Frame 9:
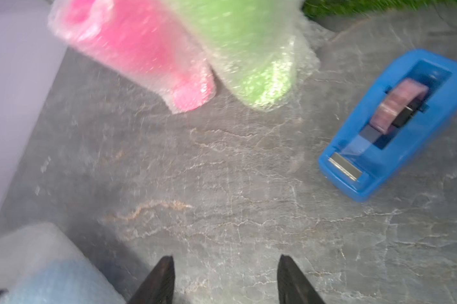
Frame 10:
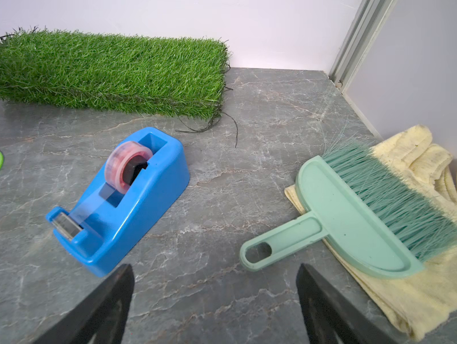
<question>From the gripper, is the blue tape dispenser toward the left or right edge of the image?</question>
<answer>left</answer>
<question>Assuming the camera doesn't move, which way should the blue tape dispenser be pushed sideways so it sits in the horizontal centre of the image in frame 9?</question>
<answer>left</answer>
